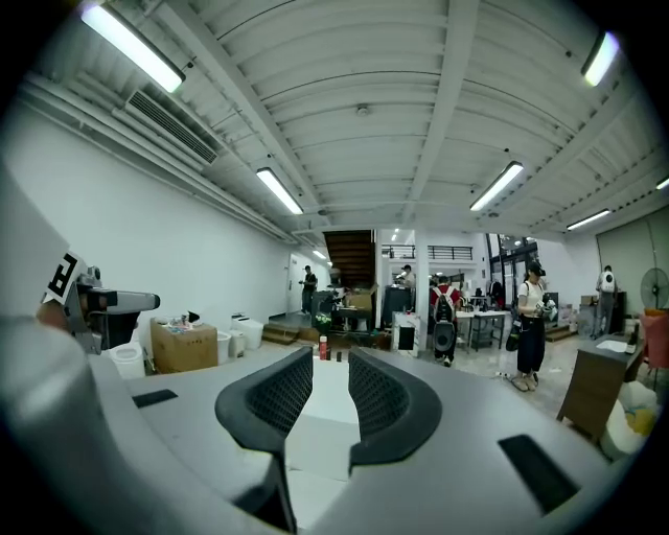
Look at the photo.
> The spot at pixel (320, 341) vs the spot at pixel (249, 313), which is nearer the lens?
the spot at pixel (320, 341)
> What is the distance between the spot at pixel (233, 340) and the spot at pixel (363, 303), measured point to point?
8.0 feet
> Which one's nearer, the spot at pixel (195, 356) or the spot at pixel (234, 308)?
the spot at pixel (195, 356)
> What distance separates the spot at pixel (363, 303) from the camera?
10.3 feet
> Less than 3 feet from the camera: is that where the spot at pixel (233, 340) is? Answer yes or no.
no
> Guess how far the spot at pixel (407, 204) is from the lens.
8.7 feet
